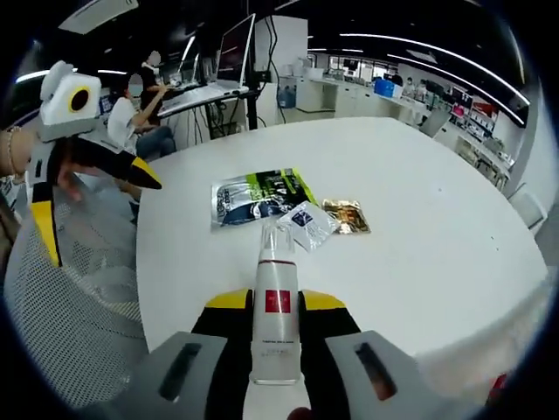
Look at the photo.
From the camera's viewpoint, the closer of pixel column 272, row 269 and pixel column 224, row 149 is pixel column 272, row 269.
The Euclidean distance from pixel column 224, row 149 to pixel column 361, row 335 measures 45.6 centimeters.
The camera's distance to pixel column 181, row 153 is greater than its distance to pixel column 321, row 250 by 21.2 centimeters.
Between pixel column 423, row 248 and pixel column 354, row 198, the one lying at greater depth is pixel column 354, row 198.
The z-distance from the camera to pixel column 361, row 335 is 5.6 centimeters.
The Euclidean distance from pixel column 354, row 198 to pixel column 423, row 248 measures 14.3 centimeters.
